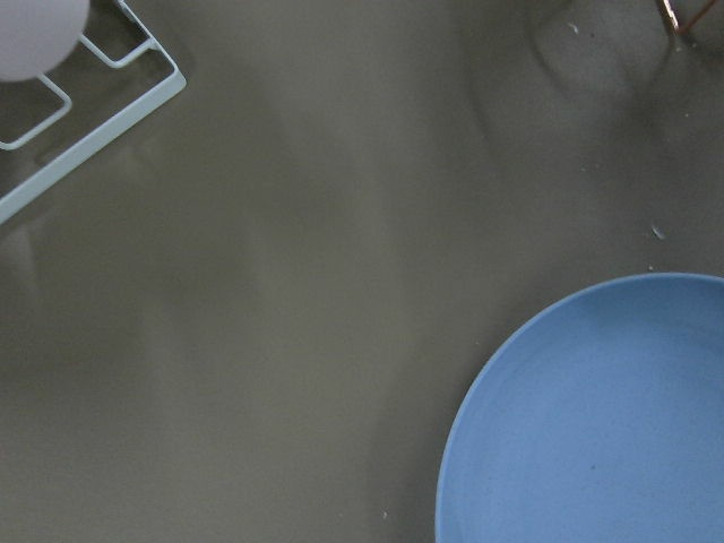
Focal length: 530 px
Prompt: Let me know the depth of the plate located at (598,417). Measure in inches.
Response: 10.2 in

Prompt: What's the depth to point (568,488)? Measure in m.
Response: 0.252 m

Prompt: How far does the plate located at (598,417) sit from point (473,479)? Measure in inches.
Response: 2.7 in

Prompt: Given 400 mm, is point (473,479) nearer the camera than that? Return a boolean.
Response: true

